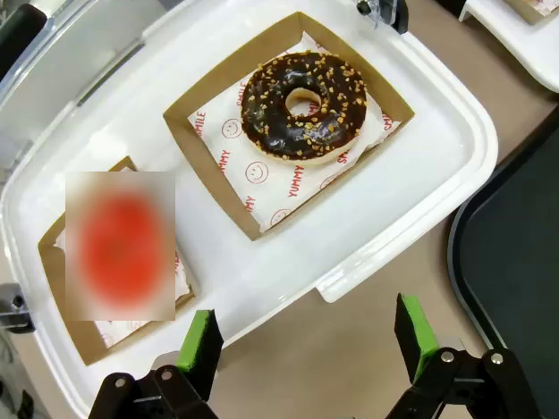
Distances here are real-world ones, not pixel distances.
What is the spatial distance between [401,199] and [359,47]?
0.442 ft

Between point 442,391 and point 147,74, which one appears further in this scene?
point 147,74

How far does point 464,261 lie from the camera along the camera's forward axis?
0.701 ft

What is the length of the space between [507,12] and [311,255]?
0.990ft

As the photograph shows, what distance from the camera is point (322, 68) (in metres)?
0.218

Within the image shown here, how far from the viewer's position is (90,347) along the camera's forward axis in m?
0.244

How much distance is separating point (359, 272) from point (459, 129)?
0.132 metres

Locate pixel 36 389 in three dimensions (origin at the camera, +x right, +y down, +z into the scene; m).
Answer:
(-0.308, 0.227, 0.279)

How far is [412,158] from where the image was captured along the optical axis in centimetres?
22.8

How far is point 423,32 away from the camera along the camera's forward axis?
24.6 cm

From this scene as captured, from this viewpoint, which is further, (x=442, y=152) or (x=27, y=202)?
(x=27, y=202)

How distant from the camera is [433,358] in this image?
88mm

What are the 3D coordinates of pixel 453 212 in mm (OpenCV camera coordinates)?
(131, 2, 221)

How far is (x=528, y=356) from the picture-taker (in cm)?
19.0

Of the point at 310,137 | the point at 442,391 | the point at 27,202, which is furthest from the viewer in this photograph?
the point at 27,202

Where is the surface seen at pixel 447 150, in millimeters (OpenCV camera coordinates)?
(127, -45, 220)

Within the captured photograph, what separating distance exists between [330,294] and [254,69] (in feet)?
0.623

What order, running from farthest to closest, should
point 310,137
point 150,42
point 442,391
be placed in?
point 150,42, point 310,137, point 442,391

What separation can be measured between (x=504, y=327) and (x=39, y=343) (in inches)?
17.16

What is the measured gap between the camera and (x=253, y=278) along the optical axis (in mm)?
239

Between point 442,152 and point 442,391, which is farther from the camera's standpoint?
point 442,152

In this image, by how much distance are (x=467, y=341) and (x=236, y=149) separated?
0.778ft

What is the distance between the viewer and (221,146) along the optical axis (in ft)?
0.846
